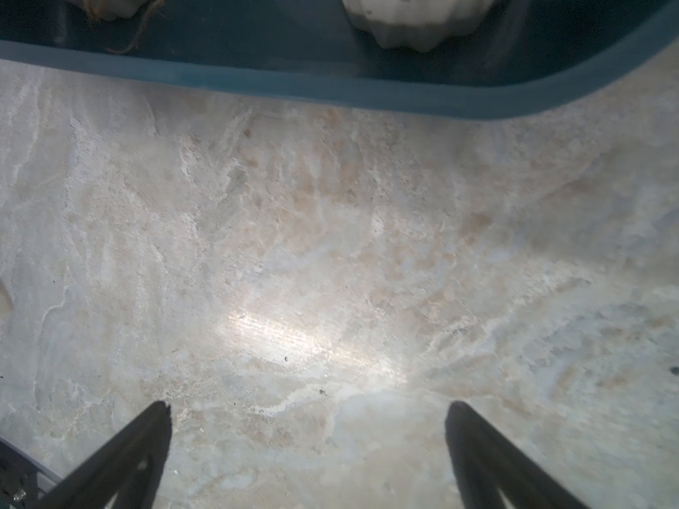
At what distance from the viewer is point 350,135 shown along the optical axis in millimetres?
163

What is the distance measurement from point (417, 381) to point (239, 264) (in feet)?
0.45

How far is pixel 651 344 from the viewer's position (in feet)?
0.49

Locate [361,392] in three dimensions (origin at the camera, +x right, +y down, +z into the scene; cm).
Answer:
(1.4, 8.7, 19.5)

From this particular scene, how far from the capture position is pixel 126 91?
0.617 feet

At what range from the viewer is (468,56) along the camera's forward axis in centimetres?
14.2

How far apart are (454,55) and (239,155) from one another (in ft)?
0.42

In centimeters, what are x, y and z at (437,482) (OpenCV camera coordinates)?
(6.4, 14.1, 19.5)

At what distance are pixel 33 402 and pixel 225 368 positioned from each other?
0.25 meters

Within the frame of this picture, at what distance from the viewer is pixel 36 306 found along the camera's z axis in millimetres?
248

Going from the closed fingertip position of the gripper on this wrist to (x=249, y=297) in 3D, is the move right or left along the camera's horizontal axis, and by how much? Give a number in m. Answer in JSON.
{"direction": "left", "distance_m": 0.057}

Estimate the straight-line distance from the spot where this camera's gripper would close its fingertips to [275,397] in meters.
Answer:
0.13

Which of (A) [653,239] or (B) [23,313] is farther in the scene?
(B) [23,313]

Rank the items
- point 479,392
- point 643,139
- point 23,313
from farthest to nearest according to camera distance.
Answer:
point 23,313
point 479,392
point 643,139

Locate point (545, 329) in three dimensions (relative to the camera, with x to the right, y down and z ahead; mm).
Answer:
(107, 37, 160)

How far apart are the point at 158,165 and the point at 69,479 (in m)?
0.18

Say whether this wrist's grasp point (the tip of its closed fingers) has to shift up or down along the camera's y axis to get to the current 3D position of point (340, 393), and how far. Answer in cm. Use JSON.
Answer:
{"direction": "down", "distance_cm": 3.9}

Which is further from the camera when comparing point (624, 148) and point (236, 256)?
point (236, 256)

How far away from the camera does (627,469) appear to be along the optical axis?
16.6 centimetres

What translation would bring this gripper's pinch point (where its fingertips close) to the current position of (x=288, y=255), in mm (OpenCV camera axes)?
(-27, -50, 91)

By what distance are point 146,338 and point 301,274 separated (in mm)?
150

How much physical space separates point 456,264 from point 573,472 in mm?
128

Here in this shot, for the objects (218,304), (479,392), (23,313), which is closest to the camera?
(479,392)

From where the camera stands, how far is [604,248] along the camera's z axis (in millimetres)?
147

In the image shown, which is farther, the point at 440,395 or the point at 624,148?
the point at 440,395

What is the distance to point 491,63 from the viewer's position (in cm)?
14.0

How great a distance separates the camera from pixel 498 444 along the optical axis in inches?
2.98
